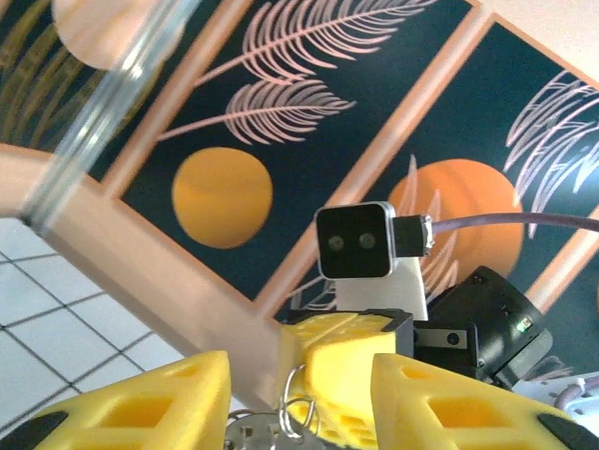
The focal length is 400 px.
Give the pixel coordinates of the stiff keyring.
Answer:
[295, 395]

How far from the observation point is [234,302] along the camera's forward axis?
0.696m

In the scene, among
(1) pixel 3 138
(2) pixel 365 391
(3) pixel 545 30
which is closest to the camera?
(2) pixel 365 391

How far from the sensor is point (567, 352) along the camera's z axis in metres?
0.646

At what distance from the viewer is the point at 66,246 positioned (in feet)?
2.335

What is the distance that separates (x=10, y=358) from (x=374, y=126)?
0.583 meters

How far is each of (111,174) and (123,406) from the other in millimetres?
720

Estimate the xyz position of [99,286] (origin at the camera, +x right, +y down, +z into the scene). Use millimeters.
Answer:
(-324, 99, 631)

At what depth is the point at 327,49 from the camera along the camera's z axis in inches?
26.00

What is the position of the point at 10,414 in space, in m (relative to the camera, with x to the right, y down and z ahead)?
(-0.265, 0.173, 0.354)

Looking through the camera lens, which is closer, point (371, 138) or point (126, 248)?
point (371, 138)

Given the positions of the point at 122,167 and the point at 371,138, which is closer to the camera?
the point at 371,138

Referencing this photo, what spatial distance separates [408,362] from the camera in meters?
0.084

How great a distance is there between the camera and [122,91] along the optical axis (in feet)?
2.227

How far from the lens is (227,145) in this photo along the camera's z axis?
2.249 feet

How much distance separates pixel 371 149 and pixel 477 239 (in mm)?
229

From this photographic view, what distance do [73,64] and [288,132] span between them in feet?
1.129

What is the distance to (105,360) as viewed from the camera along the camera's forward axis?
49.4cm
